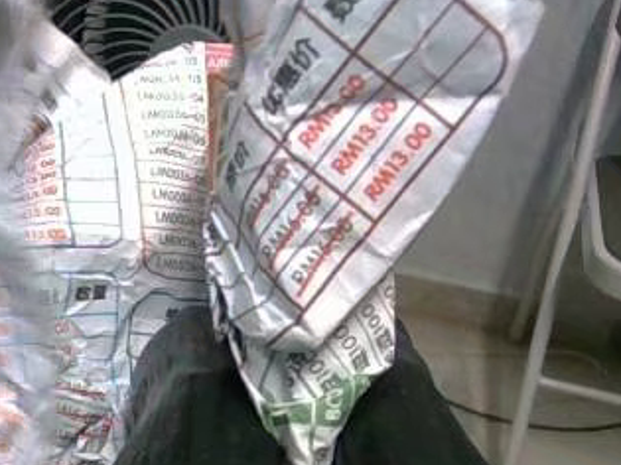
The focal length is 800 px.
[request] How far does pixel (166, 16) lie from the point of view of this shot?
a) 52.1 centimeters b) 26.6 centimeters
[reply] a
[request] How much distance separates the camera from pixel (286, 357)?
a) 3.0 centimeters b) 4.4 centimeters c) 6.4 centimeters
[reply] c
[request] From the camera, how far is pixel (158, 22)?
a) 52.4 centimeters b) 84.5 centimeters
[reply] a
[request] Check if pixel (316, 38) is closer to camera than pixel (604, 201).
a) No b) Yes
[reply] b
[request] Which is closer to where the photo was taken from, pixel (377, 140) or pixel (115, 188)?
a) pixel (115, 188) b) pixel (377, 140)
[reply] b
